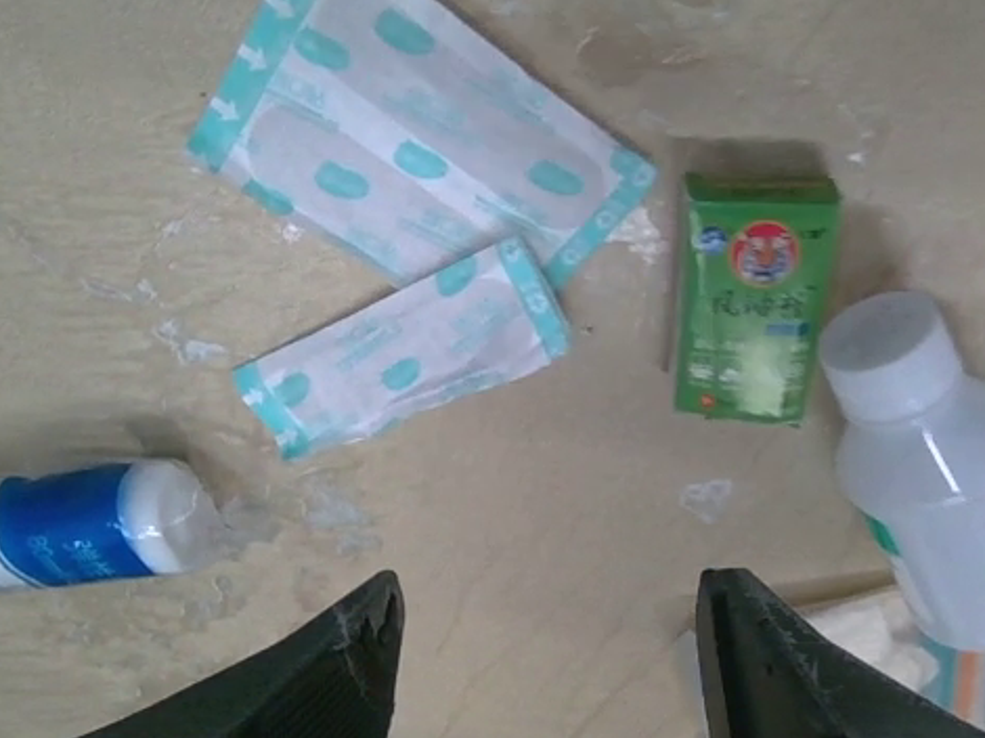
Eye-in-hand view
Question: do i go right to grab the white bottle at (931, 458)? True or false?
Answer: true

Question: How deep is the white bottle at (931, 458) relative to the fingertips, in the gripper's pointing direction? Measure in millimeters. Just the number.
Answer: 56

